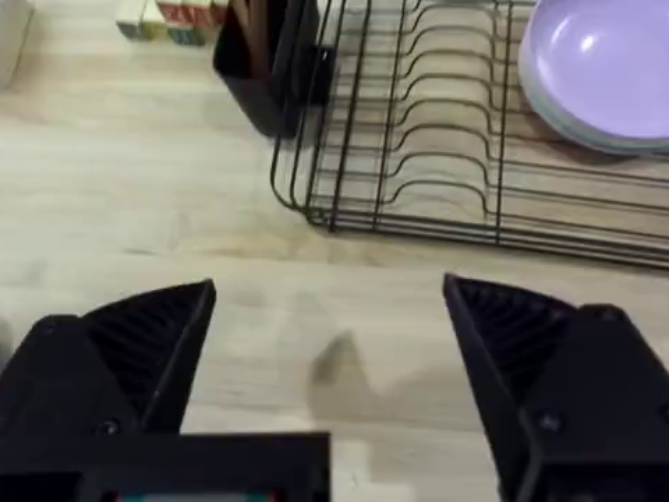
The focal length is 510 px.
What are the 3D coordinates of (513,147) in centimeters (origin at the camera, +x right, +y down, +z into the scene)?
(17.4, -10.1, 49.8)

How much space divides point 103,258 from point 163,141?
0.444ft

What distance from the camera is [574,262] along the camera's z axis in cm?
46.1

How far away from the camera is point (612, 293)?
451 millimetres

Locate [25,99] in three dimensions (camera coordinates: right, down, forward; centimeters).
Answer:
(-34.3, -16.8, 55.6)

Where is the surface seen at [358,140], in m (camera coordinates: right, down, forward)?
(0.024, -0.112, 0.513)

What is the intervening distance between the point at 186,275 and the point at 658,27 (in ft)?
1.63

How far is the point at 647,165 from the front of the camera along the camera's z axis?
48.5 cm

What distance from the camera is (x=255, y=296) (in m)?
0.47

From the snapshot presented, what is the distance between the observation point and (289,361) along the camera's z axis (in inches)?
17.75

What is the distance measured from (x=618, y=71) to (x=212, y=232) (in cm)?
40.8

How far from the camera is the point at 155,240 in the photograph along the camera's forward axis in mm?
495

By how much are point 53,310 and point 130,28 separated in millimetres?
314

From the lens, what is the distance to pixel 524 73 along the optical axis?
1.497 ft

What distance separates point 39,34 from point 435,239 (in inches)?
20.14

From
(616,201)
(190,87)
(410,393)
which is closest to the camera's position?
(410,393)

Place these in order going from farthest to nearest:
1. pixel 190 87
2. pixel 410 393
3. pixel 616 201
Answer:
1. pixel 190 87
2. pixel 616 201
3. pixel 410 393

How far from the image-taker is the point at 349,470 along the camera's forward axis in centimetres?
42.2

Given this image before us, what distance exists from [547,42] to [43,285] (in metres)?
0.53

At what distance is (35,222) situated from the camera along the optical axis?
1.671ft

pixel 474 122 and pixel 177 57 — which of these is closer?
pixel 474 122

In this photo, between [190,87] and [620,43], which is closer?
[620,43]

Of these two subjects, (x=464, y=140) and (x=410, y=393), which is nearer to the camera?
(x=410, y=393)
